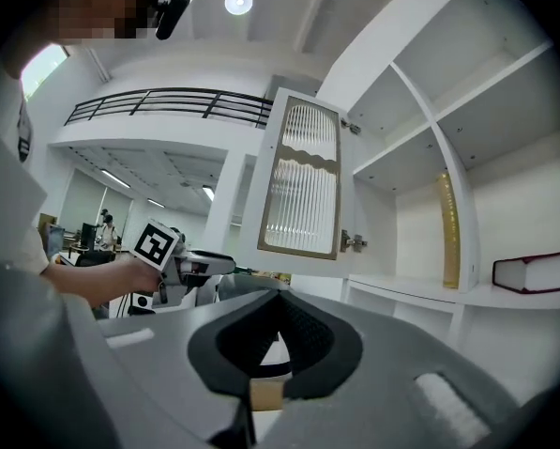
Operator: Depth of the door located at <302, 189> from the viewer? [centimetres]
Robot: Somewhere near 37.0 centimetres.
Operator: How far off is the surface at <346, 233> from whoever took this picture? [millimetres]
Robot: That's 374 millimetres.
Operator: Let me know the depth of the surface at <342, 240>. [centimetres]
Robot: Looks like 36.8 centimetres.
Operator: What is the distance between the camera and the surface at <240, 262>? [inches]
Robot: Somewhere near 12.2 inches.
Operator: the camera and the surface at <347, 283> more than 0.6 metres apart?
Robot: No
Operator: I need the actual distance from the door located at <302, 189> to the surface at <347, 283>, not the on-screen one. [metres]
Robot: They're about 0.284 metres apart.
